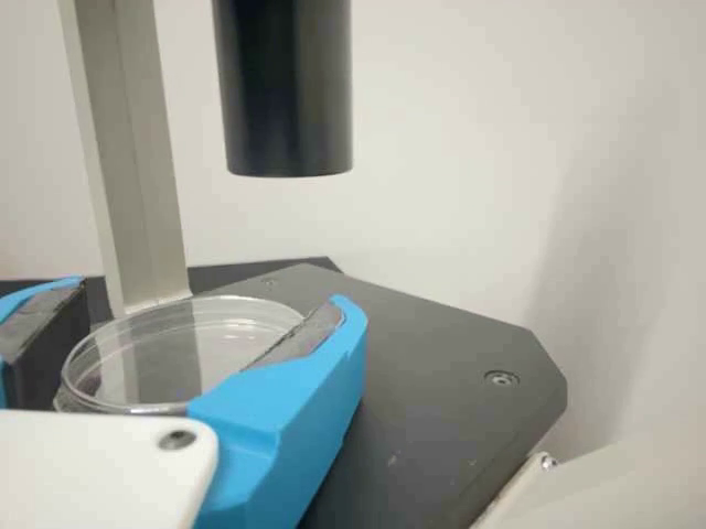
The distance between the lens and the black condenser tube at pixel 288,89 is 153 millimetres.
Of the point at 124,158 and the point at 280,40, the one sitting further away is the point at 124,158.
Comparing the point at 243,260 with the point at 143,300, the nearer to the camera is the point at 143,300.
